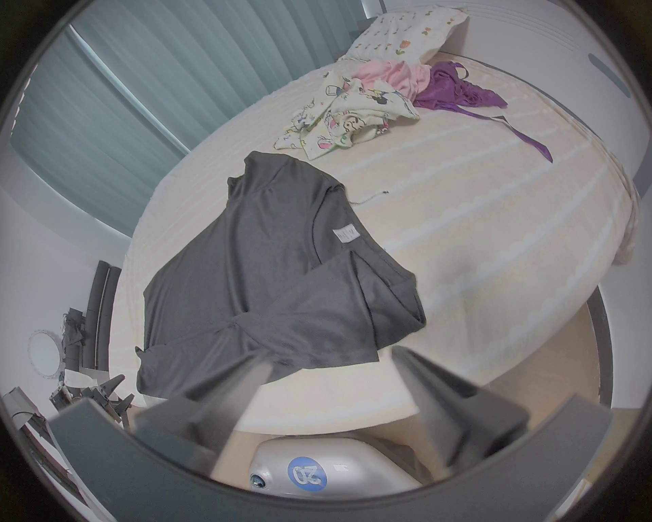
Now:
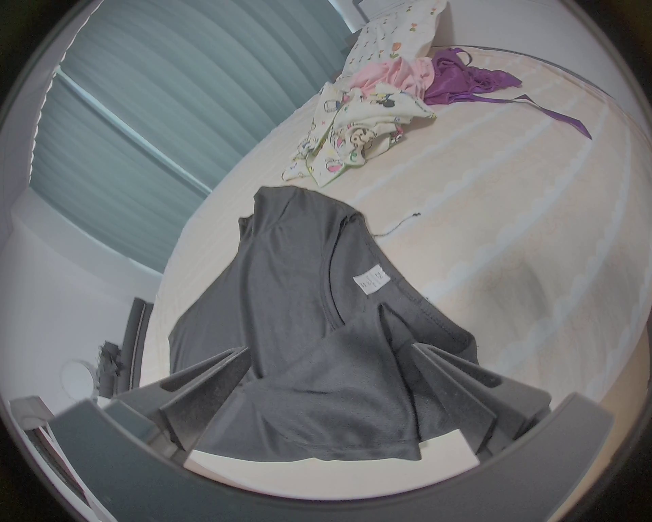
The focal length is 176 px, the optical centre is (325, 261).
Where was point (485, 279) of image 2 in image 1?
[428, 242]
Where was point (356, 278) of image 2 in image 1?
[334, 231]
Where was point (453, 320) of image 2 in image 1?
[402, 266]
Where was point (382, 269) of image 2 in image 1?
[354, 227]
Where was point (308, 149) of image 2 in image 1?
[303, 124]
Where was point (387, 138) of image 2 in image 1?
[374, 129]
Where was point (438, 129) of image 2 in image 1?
[418, 130]
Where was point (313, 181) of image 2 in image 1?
[304, 154]
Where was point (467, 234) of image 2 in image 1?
[420, 211]
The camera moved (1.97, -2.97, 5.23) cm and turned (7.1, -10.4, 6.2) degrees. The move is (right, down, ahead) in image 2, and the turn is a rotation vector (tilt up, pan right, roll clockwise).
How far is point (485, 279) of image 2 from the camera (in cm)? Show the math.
In image 1: (428, 242)
Lens distortion: too large to triangulate
Estimated depth: about 11.1 cm
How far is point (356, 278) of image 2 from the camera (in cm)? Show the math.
In image 1: (334, 231)
Lens distortion: small
Without the rotation = (334, 231) rotated by (-7.1, 10.4, -6.2) degrees = (364, 250)
Parallax in y = 250 - 278 = -28 px
Pixels from centre = 250 - 261 = -11 px
Depth = (focal length * move down - pixels from centre * move ahead) / parallax = (176 * (-2.97) - (-11) * 5.23) / (-28) = (-522.72 - (-57.53)) / (-28) = -465.19 / (-28) = 16.6 cm
